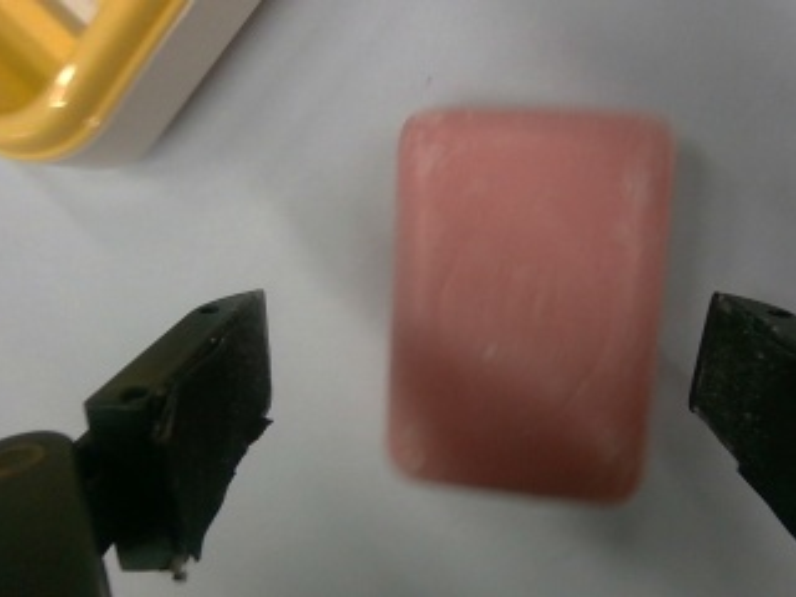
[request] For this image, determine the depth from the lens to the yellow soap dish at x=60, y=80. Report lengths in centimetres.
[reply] Approximately 10.3 centimetres.
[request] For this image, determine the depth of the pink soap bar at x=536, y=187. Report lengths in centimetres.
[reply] Approximately 10.0 centimetres.
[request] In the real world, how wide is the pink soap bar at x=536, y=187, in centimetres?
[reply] 5.0 centimetres wide.
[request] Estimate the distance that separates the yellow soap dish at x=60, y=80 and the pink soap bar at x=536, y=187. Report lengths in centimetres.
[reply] I'd say 9.3 centimetres.
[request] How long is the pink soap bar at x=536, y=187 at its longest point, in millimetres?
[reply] 74 millimetres.
